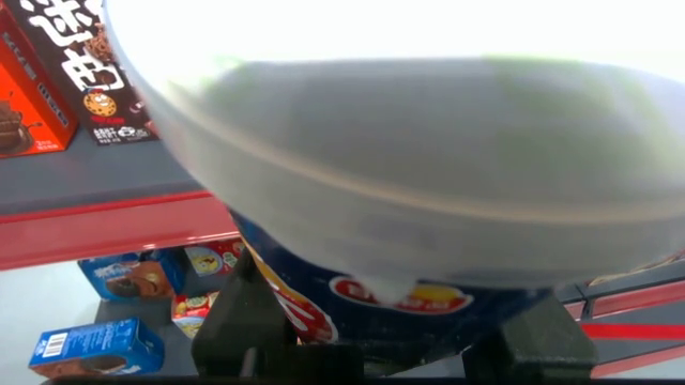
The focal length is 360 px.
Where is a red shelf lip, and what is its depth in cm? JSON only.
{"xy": [107, 231], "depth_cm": 25.4}
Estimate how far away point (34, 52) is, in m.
0.230
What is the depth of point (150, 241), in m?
0.262
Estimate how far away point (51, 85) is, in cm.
26.5
